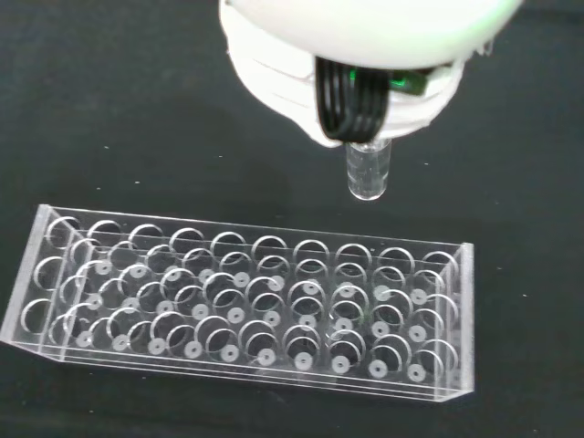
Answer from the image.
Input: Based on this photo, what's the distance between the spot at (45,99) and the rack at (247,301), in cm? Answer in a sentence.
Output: A string stretched from the spot at (45,99) to the rack at (247,301) would measure 23.1 centimetres.
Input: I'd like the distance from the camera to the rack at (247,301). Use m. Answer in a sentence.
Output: In camera coordinates, the rack at (247,301) has a depth of 0.374 metres.
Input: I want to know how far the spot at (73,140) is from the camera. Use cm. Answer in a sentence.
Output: The range from the camera to the spot at (73,140) is 42.6 centimetres.
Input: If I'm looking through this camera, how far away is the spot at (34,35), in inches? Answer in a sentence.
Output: From where the picture was taken, the spot at (34,35) is about 18.3 inches away.
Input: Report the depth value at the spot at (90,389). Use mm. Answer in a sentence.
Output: From where the picture was taken, the spot at (90,389) is about 357 millimetres away.
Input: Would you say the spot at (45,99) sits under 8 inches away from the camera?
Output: no
